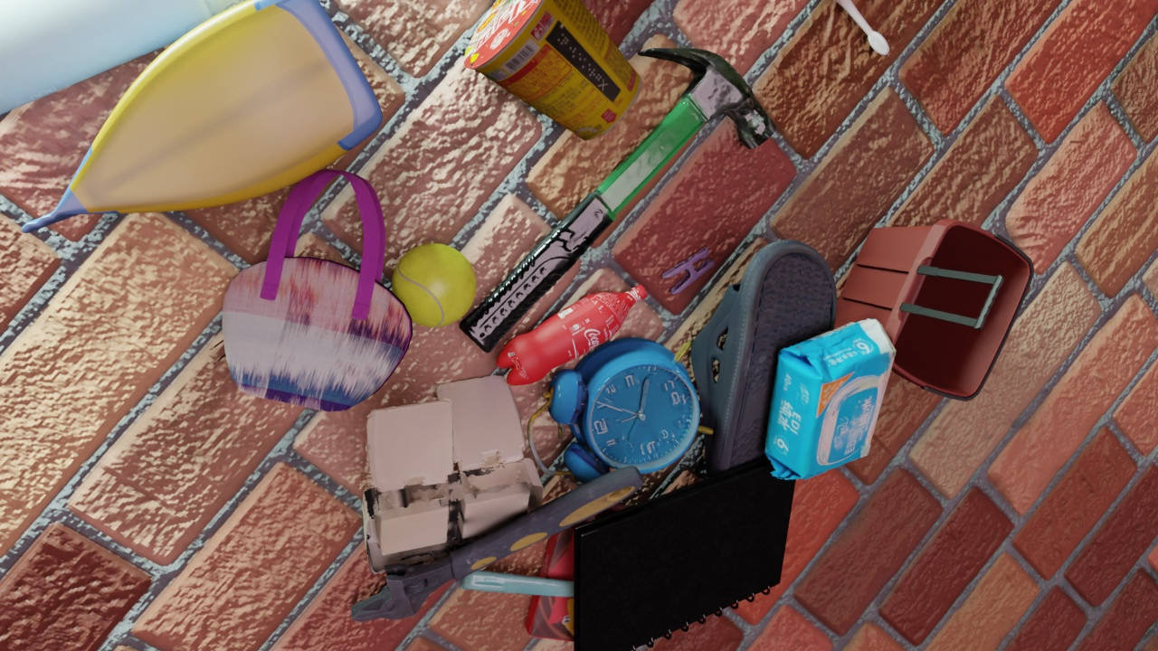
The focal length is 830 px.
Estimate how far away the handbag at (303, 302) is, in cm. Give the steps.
Endpoints: (323, 170), (323, 411)
True span: about 17.7 cm
Span in pixels = 411 - 170 = 241 px
Distance from the camera = focal length * true span / span in pixels = 830 * 17.7 / 241 = 61.0 cm
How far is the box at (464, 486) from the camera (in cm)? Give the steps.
Endpoints: (364, 528), (538, 471)
True span: about 15.0 cm
Span in pixels = sqrt((538 - 364)^2 + (528 - 471)^2) = 183 px
Distance from the camera = focal length * true span / span in pixels = 830 * 15.0 / 183 = 68.0 cm
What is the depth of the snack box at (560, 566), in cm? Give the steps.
Endpoints: (617, 505), (566, 640)
True span: about 13.4 cm
Span in pixels = sqrt((617 - 566)^2 + (640 - 505)^2) = 144 px
Distance from the camera = focal length * true span / span in pixels = 830 * 13.4 / 144 = 77.2 cm
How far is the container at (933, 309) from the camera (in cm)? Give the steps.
Endpoints: (854, 264), (1009, 333)
True span: about 14.9 cm
Span in pixels = sqrt((1009 - 854)^2 + (333 - 264)^2) = 170 px
Distance from the camera = focal length * true span / span in pixels = 830 * 14.9 / 170 = 72.7 cm
